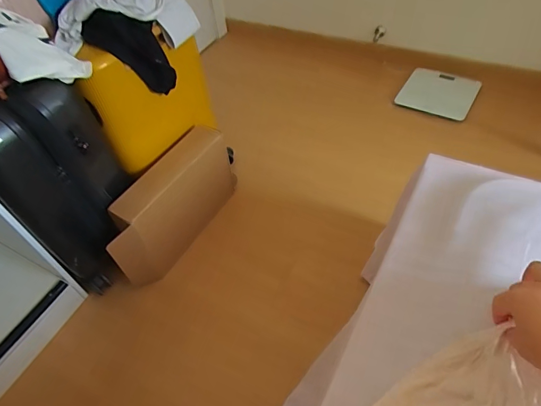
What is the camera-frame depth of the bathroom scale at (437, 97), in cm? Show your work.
Edge pixels: (404, 83), (473, 102)
True size across the line of sight ≈ 28.4 cm
Apparent size = √((473 − 404)² + (102 − 83)²) = 72 px
Focal length ≈ 390 px
Depth = focal length × true size / apparent size = 390 × 28.4 / 72 = 153.8 cm
